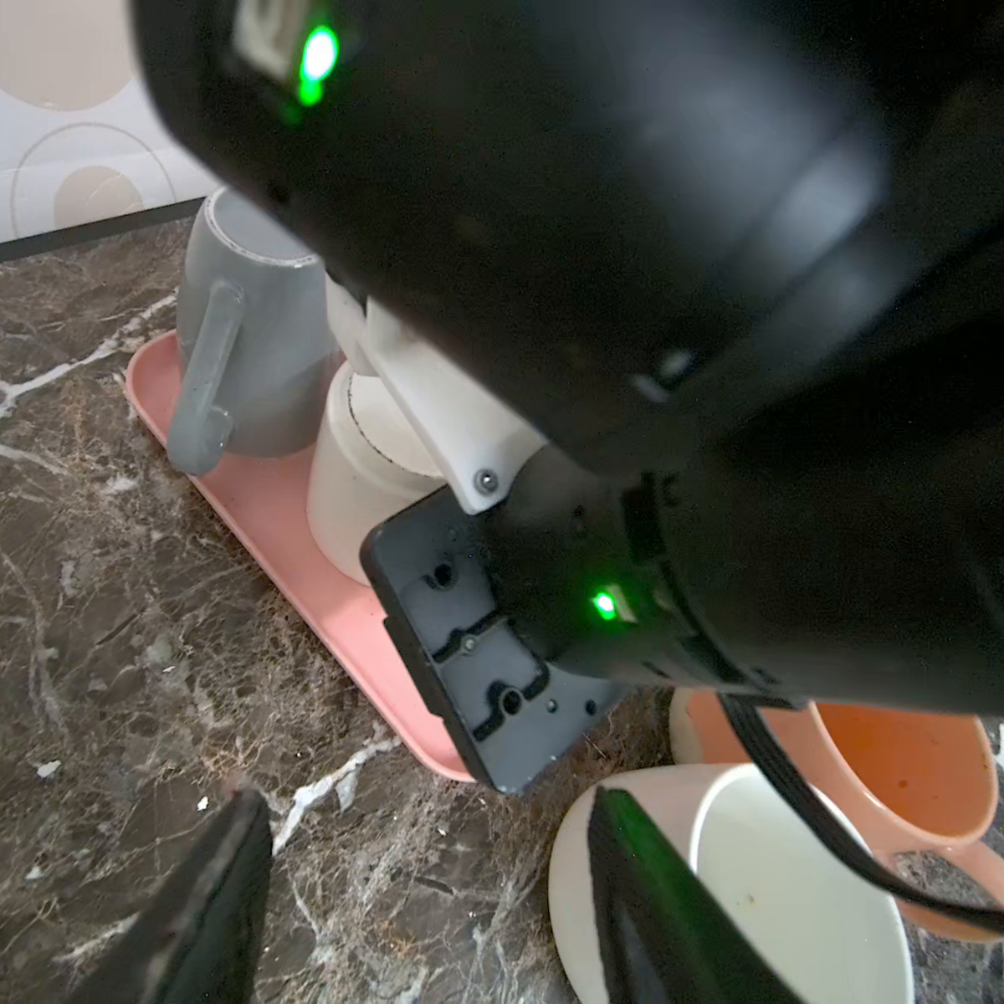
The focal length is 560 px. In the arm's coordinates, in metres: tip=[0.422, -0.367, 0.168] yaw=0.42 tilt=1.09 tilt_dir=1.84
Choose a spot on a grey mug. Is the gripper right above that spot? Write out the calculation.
Grey mug: pixel (253, 347)
Going straight down, the gripper lands at: (312, 880)
Gap right in the image ≈ -0.055 m
Gap up in the image ≈ 0.176 m
Image right, in the arm's axes = (cos(yaw), sin(yaw)) = (cos(0.42), sin(0.42)) = (0.913, 0.408)
Image up, in the arm's axes = (-sin(yaw), cos(yaw)) = (-0.408, 0.913)
Move = gap right × image right + gap up × image up = -0.055 × (0.913, 0.408) + 0.176 × (-0.408, 0.913) = (-0.122, 0.138) m
Target = tip + move = (0.422, -0.367) + (-0.122, 0.138) = (0.300, -0.229) m
Length of the move = √((-0.122)² + 0.138²) = 0.184 m
Lined up (within 0.02 m)? 0.184 ≥ 0.02, so no
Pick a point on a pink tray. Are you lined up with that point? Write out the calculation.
Pink tray: pixel (243, 522)
Going straight down, the gripper lands at: (312, 880)
Gap right in the image ≈ -0.050 m
Gap up in the image ≈ 0.137 m
Image right, in the arm's axes = (cos(yaw), sin(yaw)) = (cos(0.42), sin(0.42)) = (0.913, 0.408)
Image up, in the arm's axes = (-sin(yaw), cos(yaw)) = (-0.408, 0.913)
Move = gap right × image right + gap up × image up = -0.050 × (0.913, 0.408) + 0.137 × (-0.408, 0.913) = (-0.102, 0.105) m
Target = tip + move = (0.422, -0.367) + (-0.102, 0.105) = (0.320, -0.262) m
Length of the move = √((-0.102)² + 0.105²) = 0.146 m
Lined up (within 0.02 m)? 0.146 ≥ 0.02, so no
